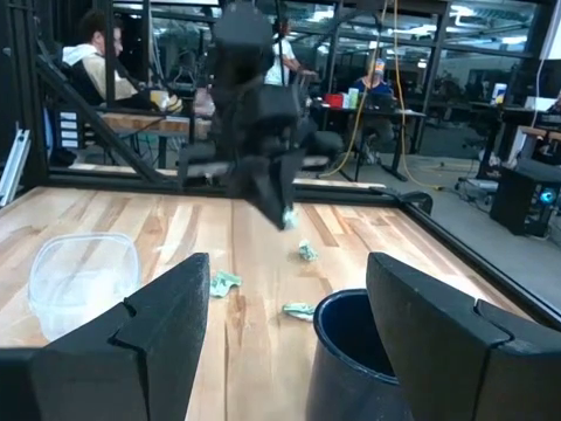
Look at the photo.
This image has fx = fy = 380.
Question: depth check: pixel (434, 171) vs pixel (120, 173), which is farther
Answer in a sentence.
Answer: Pixel (434, 171) is the more distant one.

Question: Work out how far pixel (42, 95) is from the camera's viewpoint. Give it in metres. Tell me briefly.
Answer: Somewhere near 0.64 metres.

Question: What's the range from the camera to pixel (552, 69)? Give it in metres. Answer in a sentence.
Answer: It's roughly 3.53 metres from the lens.

